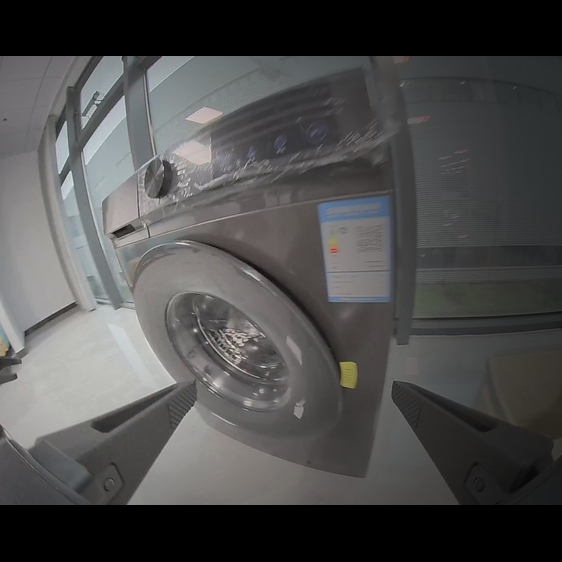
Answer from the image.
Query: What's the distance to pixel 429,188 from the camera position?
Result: About 0.678 m.
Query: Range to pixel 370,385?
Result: About 0.261 m.
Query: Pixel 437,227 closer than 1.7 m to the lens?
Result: Yes.
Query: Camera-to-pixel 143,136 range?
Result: About 1.077 m.
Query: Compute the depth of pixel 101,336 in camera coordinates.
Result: About 1.566 m.
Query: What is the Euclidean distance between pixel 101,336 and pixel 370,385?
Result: About 2.251 m.
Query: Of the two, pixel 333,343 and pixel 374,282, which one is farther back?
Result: Pixel 333,343.
